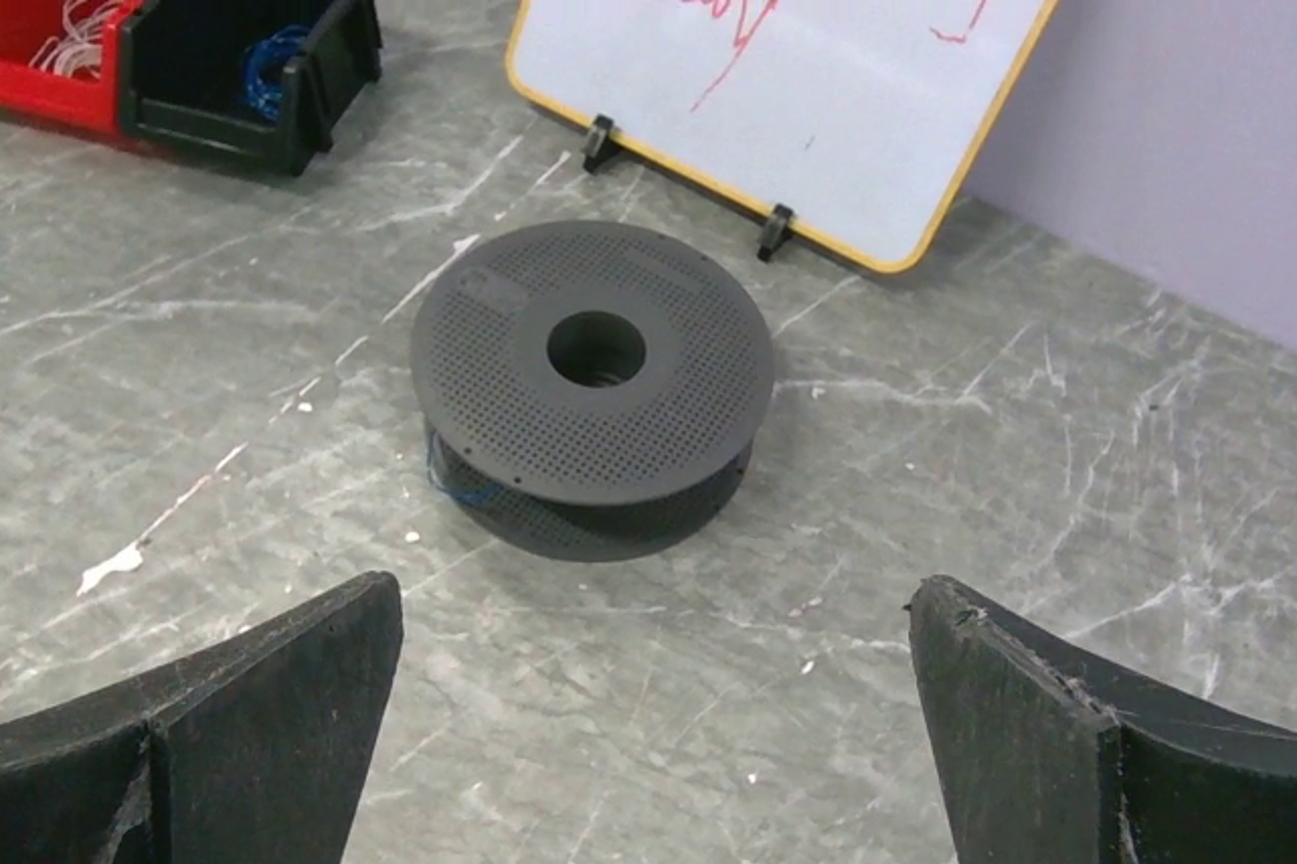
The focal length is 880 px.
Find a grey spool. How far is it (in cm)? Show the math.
Position in the image: (593, 353)
Opposite edges: (415, 391), (771, 391)
Size in pixels = 771 - 415 = 356 px
Physical size ~ 18.9 cm
Depth = focal length * physical size / size in pixels = 880 * 18.9 / 356 = 46.7 cm
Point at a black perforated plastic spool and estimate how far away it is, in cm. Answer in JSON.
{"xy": [587, 535], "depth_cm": 48.6}
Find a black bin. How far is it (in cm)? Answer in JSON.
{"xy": [193, 79], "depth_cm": 63.3}
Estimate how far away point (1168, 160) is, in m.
0.614
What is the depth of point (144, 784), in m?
0.079
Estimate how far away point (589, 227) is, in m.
0.532
